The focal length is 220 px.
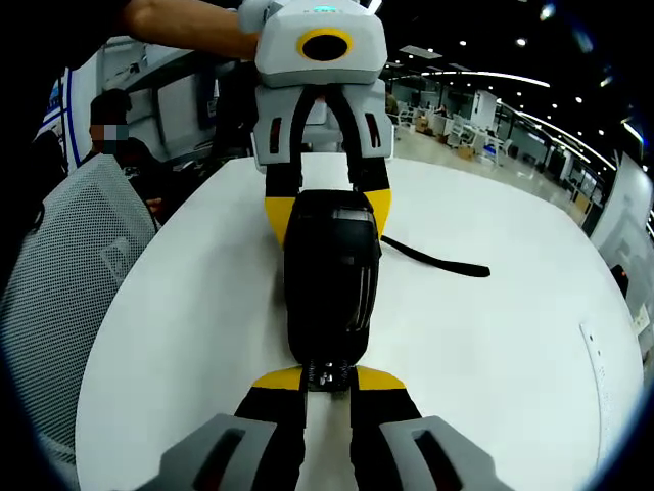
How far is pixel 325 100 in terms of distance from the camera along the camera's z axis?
13.4 cm

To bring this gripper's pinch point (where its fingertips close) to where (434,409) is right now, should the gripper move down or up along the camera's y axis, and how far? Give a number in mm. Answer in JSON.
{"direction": "down", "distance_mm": 37}

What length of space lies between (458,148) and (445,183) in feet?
12.911

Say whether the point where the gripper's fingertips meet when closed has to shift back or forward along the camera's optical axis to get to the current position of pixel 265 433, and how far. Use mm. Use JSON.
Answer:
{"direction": "back", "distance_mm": 80}

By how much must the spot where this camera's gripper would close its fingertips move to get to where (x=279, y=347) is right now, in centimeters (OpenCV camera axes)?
(-4.0, -0.2, 1.4)

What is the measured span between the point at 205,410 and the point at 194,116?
270.9 centimetres

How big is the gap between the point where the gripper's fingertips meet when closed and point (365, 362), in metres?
0.022

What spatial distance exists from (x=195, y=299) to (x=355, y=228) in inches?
6.03

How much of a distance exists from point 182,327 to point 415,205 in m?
0.317

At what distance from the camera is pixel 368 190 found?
0.463 feet

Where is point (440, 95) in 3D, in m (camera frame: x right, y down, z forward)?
(2.641, -3.953, 3.529)

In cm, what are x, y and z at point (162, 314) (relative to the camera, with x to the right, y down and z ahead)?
(-14.9, 4.8, 14.6)

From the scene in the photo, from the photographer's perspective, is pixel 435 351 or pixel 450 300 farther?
pixel 450 300

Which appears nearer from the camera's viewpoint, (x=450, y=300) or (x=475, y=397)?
(x=475, y=397)

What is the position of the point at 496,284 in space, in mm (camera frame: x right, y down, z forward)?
(181, 26, 185)

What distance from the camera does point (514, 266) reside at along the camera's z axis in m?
0.207

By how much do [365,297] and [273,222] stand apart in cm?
8.1

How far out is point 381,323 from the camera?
156 millimetres

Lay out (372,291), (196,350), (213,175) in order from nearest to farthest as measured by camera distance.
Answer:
(372,291) → (196,350) → (213,175)

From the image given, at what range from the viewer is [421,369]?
0.128 metres

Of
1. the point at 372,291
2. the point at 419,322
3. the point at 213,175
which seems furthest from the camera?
the point at 213,175

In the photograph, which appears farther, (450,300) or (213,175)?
(213,175)

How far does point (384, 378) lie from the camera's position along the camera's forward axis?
88 mm

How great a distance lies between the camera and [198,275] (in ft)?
0.596

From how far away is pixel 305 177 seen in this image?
35.2cm

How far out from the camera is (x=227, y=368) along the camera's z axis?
124 millimetres

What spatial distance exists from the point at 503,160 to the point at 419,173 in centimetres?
461.8
